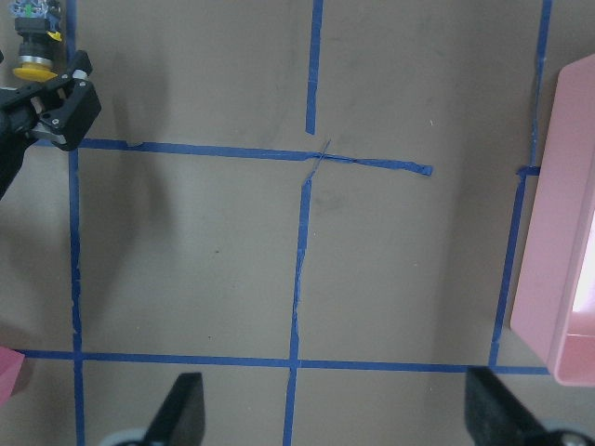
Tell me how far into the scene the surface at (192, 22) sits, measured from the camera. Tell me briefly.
The surface at (192, 22) sits about 42.6 cm away.
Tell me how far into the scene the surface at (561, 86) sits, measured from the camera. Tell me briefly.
The surface at (561, 86) sits about 44.5 cm away.
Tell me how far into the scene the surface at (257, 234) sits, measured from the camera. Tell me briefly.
The surface at (257, 234) sits about 46.9 cm away.
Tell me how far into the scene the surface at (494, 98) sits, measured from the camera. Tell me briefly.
The surface at (494, 98) sits about 45.4 cm away.
